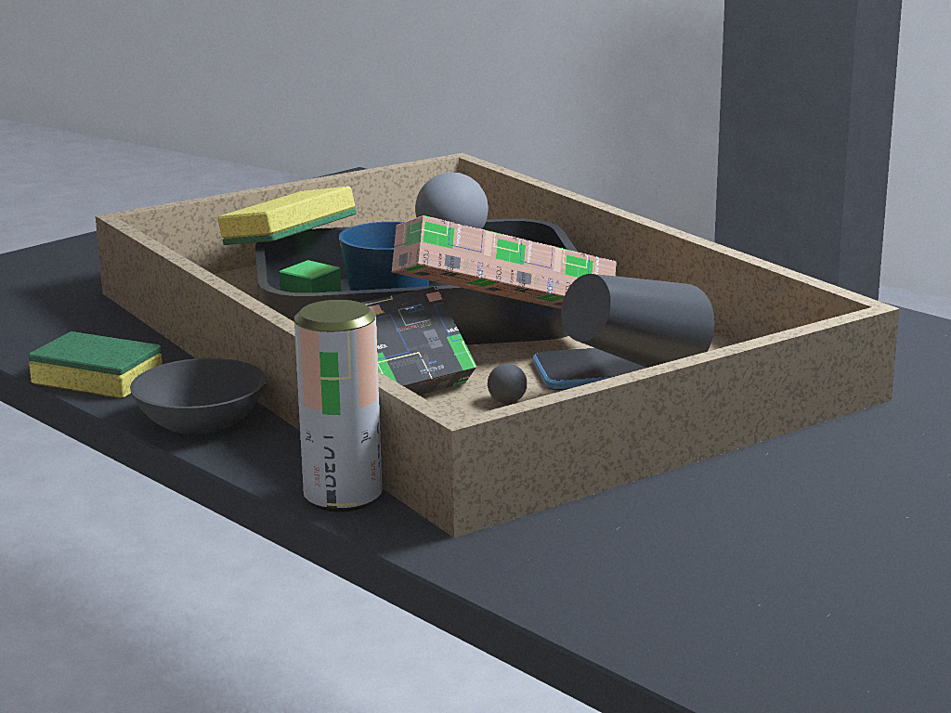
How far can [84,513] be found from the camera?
8.985ft

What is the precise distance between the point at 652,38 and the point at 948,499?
2.99 metres

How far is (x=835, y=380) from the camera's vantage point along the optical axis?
4.007ft

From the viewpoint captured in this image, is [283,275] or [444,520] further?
[283,275]

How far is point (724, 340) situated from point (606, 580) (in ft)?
1.41

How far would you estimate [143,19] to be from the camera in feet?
16.40

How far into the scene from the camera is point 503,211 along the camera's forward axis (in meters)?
1.64

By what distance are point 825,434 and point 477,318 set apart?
1.039 feet

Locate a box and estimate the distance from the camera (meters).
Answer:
(490, 261), 1.290 meters

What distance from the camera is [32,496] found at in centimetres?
280.4

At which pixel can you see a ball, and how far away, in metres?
[453,200], 1.473 metres

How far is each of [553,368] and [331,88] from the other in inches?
135.47

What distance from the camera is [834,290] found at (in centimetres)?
128.0

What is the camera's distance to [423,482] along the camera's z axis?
3.537 feet

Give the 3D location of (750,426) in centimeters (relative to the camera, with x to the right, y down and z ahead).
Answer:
(19.8, 5.0, 118.5)

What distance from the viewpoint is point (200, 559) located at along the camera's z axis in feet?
8.48

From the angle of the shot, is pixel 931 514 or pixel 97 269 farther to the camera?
pixel 97 269

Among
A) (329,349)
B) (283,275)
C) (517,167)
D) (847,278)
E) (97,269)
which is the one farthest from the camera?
(517,167)

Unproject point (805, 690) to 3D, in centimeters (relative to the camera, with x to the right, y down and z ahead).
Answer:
(17.8, 18.0, 88.8)
